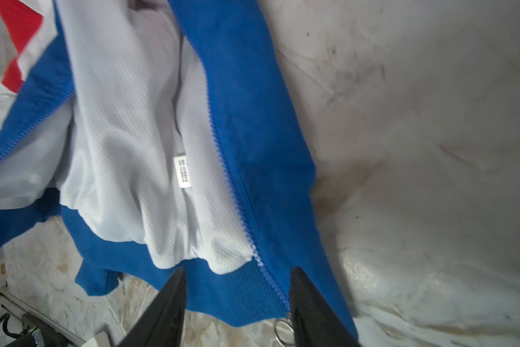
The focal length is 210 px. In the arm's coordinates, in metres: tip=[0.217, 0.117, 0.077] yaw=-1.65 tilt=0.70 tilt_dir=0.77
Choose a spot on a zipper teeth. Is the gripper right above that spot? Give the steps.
Zipper teeth: pixel (51, 111)
Spot straight below the gripper: (268, 247)
Error right in the picture ~ -0.241 m
Error up in the picture ~ 0.096 m
Picture right, in the arm's axes = (cos(yaw), sin(yaw)) = (cos(-1.65), sin(-1.65)) = (-0.079, -0.997)
Picture up, in the arm's axes = (-sin(yaw), cos(yaw)) = (0.997, -0.079)
Move = error right * picture right + error up * picture up = -0.241 * (-0.079, -0.997) + 0.096 * (0.997, -0.079) = (0.115, 0.233) m
Goal = tip + move = (0.217, 0.117) + (0.115, 0.233) = (0.332, 0.350) m
Distance to move = sqrt(0.115**2 + 0.233**2) = 0.260 m
Lined up (within 0.02 m)? 0.260 >= 0.02, so no
